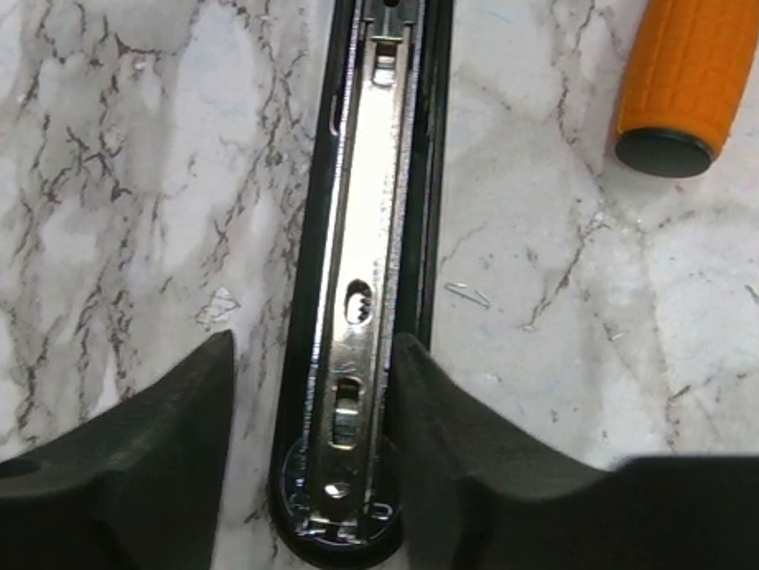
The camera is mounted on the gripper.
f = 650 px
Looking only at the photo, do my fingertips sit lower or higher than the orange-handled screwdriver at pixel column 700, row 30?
lower
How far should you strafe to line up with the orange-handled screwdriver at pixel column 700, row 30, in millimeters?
right 88 mm
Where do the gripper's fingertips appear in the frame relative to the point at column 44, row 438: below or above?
above
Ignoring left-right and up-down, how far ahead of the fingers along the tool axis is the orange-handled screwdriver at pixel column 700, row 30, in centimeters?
~5.3 cm
